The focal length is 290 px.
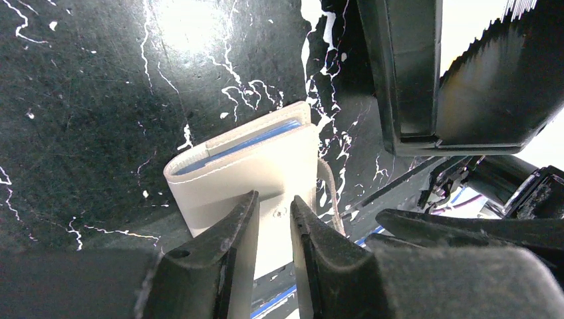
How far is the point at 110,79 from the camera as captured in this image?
0.10m

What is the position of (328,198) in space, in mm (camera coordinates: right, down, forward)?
(41, 28, 227)

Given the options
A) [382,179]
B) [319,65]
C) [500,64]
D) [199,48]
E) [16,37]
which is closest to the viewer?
[16,37]

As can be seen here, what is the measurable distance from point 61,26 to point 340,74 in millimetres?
124

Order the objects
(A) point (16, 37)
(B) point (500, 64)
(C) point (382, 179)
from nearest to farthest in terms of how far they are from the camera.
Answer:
(A) point (16, 37), (B) point (500, 64), (C) point (382, 179)

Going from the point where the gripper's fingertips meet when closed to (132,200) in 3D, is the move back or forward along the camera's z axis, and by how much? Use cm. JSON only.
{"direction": "back", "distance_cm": 2.1}

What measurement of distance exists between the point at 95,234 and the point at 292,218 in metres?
0.09

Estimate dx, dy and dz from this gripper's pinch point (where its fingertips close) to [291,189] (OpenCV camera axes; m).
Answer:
(0.010, -0.003, 0.009)

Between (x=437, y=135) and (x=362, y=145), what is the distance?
0.06 metres

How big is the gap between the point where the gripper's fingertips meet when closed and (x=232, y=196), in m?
0.02

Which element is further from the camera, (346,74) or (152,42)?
(346,74)

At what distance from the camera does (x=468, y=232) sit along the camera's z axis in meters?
0.14

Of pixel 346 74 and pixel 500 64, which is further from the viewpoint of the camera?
pixel 500 64

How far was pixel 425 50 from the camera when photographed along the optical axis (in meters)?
0.12

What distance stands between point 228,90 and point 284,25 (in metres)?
0.04

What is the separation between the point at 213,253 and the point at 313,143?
8.7cm

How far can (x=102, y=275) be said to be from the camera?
3.2 centimetres

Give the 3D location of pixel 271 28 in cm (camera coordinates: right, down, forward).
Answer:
(-0.2, -5.6, 12.0)

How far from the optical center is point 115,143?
11.0 centimetres

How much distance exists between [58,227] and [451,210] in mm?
497

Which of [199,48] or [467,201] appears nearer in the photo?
[199,48]

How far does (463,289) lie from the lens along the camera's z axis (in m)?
0.03

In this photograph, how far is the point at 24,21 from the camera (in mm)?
78

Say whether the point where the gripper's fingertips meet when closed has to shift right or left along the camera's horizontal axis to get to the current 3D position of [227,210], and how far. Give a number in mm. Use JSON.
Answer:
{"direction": "left", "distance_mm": 22}

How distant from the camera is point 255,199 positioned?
0.447 feet

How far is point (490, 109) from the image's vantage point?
165 mm

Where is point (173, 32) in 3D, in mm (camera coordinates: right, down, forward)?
(-37, -46, 101)
